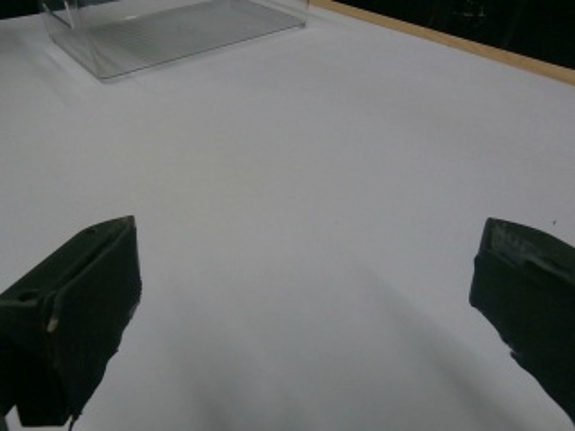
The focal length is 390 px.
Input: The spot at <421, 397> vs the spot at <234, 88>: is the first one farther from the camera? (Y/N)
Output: N
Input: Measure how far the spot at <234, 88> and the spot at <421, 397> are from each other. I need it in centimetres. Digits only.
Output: 27.5
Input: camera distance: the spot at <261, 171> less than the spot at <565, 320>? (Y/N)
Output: N
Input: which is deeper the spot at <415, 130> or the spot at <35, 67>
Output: spot at <35, 67>
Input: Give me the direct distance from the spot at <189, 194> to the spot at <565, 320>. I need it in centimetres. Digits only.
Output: 19.8
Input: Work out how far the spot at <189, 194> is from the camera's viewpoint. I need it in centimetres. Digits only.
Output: 23.3
